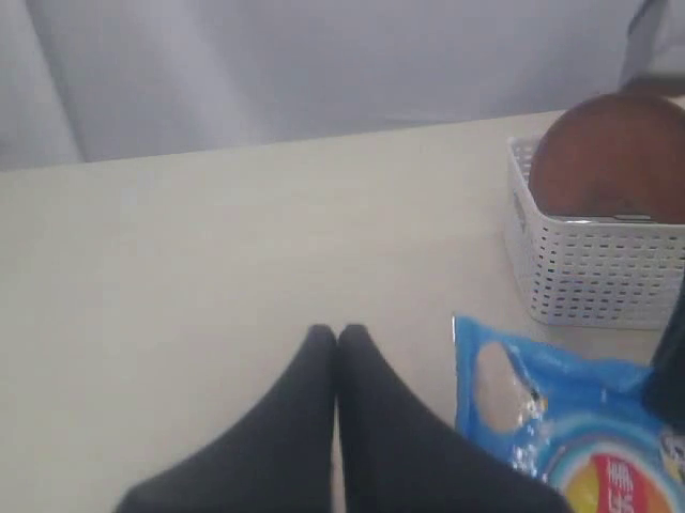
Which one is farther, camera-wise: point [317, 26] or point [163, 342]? Checking point [317, 26] against point [163, 342], the farther from the camera turns out to be point [317, 26].
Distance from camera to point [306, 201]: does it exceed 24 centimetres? yes
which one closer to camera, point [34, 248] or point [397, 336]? Between point [397, 336] and point [34, 248], the nearer to the camera turns out to be point [397, 336].
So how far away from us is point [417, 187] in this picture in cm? The distance from the camera to point [417, 187] is 56.5 centimetres.
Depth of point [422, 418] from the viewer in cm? The distance between the lens and point [422, 418] is 7.6 centimetres.
